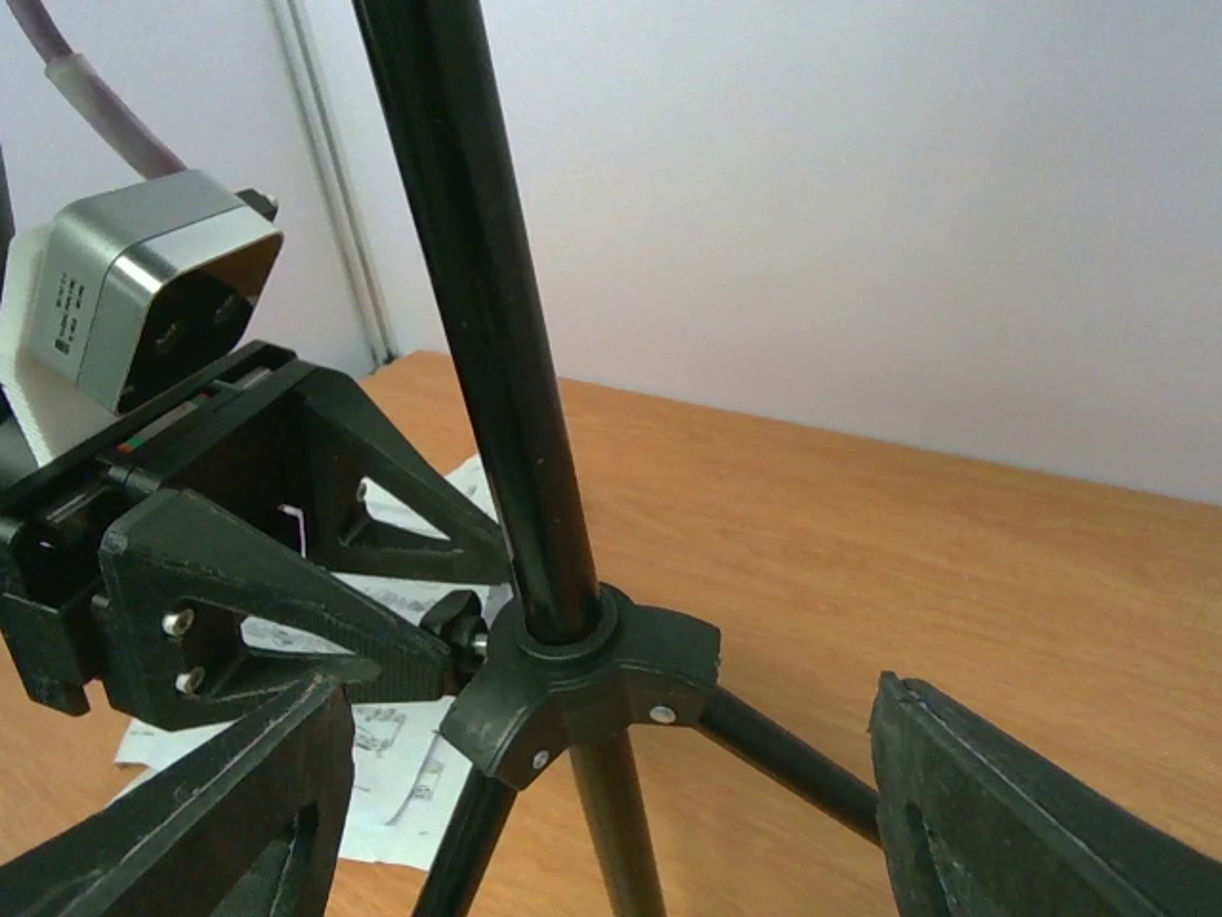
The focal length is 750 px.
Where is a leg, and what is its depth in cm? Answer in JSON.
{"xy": [604, 765], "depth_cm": 20.0}
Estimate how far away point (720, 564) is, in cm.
55.8
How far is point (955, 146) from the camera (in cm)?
52.5
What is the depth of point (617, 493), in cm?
64.8
